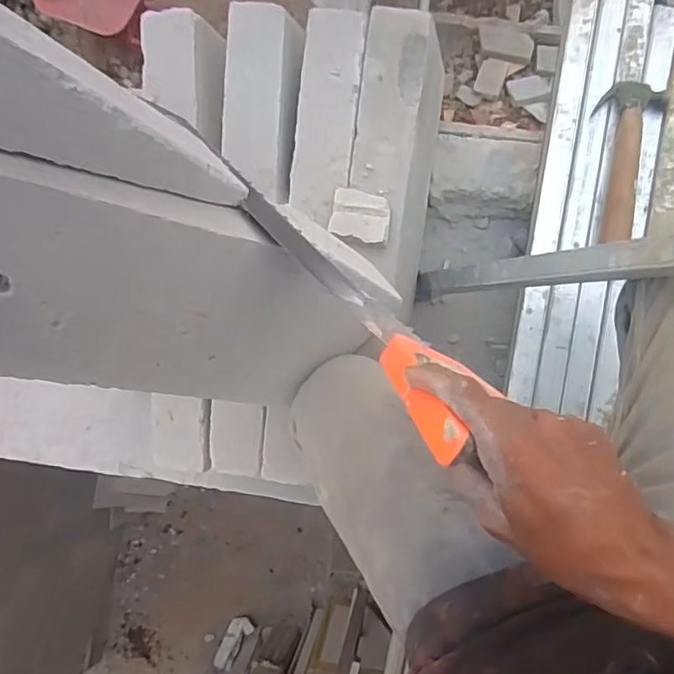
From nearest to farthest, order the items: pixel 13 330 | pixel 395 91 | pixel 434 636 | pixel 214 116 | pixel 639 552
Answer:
1. pixel 639 552
2. pixel 13 330
3. pixel 434 636
4. pixel 395 91
5. pixel 214 116

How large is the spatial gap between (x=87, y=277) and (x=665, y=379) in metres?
0.46

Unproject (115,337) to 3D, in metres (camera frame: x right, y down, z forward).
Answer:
(-0.167, 0.002, 0.461)

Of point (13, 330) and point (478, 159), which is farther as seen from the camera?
point (478, 159)

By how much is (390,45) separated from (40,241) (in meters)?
0.52

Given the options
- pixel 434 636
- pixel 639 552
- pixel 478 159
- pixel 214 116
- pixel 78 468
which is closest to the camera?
pixel 639 552

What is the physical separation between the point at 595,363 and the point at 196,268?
0.55m

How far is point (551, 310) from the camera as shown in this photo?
2.517 feet

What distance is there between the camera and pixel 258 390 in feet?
2.06

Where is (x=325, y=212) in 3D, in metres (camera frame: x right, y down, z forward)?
(-0.010, -0.155, 0.735)

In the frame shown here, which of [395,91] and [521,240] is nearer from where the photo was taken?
[395,91]

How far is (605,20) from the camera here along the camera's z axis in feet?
2.59

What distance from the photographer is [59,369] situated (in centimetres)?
44.9

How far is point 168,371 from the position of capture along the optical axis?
1.740 ft

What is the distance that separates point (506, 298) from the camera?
0.89 metres

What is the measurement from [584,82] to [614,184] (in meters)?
0.16

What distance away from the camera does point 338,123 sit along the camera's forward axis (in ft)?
2.40

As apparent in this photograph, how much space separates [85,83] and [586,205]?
0.65 m

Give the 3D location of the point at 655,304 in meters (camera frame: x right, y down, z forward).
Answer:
(0.289, -0.030, 0.485)

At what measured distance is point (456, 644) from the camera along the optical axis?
1.474 ft

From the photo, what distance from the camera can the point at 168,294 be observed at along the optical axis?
45.9cm

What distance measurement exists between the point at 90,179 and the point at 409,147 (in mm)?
431

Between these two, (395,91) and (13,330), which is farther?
(395,91)
